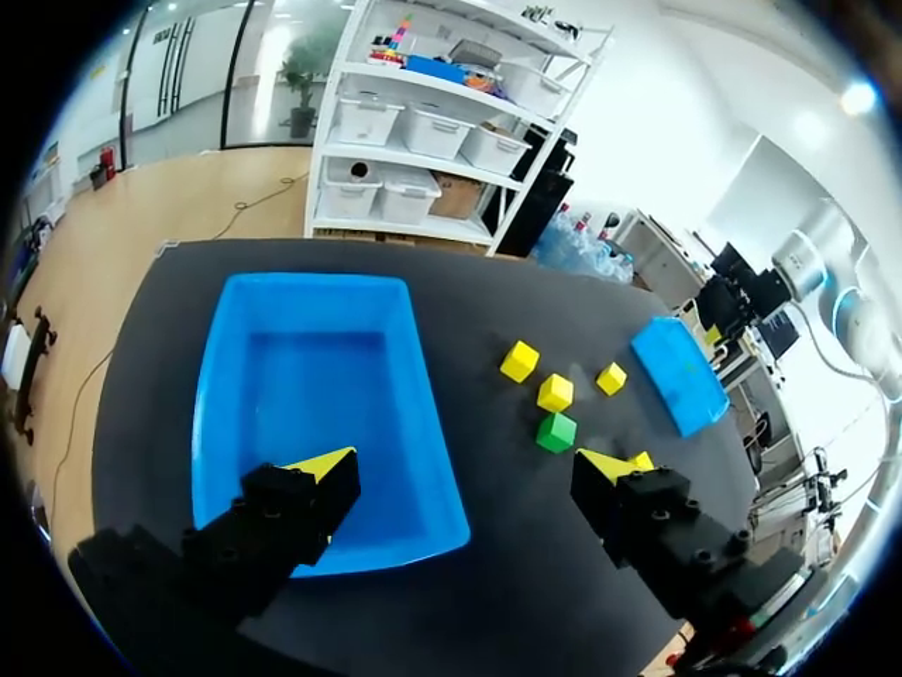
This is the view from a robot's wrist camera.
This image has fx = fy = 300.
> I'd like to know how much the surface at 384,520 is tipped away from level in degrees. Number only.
2
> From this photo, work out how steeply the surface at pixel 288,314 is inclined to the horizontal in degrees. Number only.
86
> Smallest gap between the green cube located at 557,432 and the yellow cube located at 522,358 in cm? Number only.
5.4
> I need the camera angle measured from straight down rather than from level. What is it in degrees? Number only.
44
